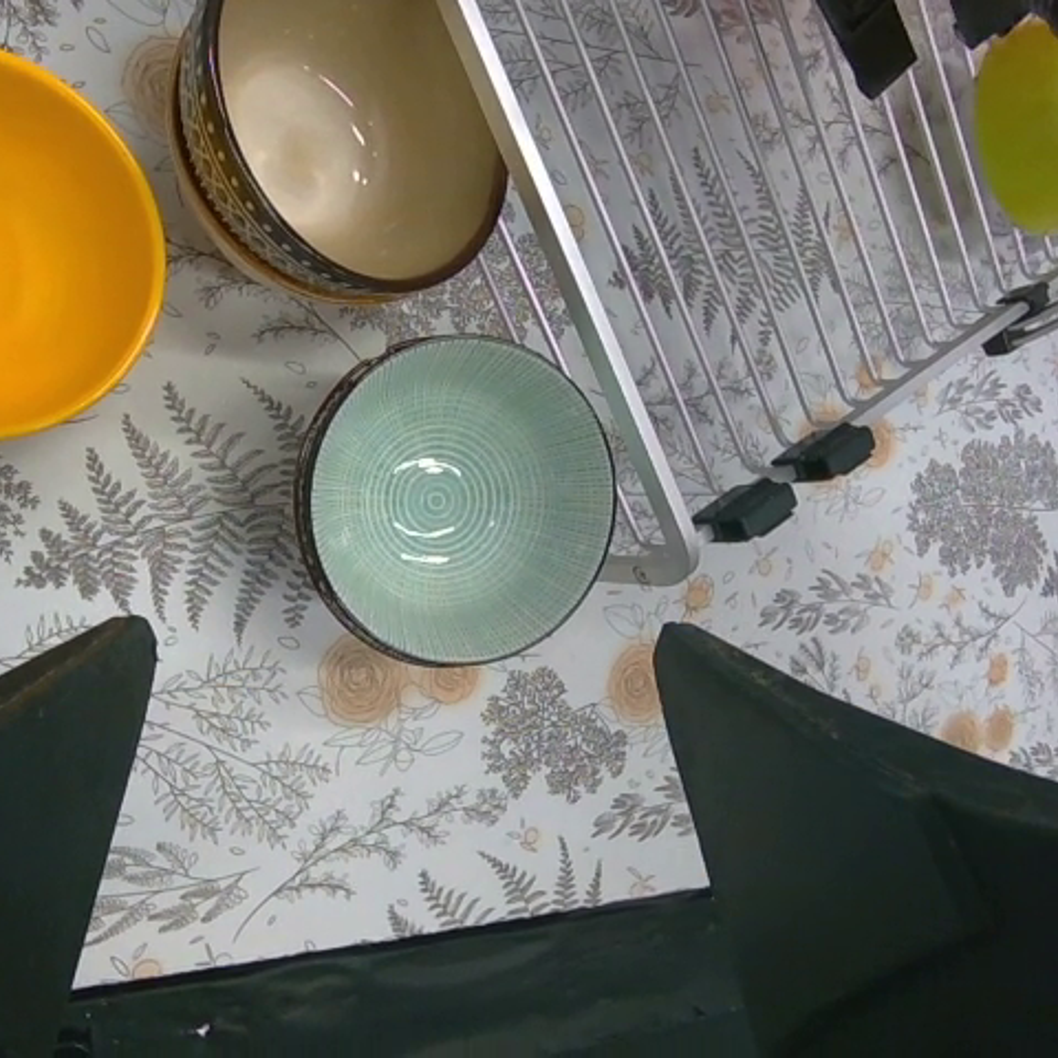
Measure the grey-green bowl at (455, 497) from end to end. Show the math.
Physical size ≈ 11.1 cm
Edges: (455, 336), (455, 664)
Size in the image = 664 - 336 = 328 px
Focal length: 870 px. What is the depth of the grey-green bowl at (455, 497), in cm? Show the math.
Depth = focal length * physical size / size in the image = 870 * 11.1 / 328 = 29.4 cm
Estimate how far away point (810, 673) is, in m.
0.471
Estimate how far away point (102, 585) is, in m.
0.314
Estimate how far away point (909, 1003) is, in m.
0.075
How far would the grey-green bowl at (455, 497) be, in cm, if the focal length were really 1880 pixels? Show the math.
Depth = focal length * physical size / size in the image = 1880 * 11.1 / 328 = 63.6 cm
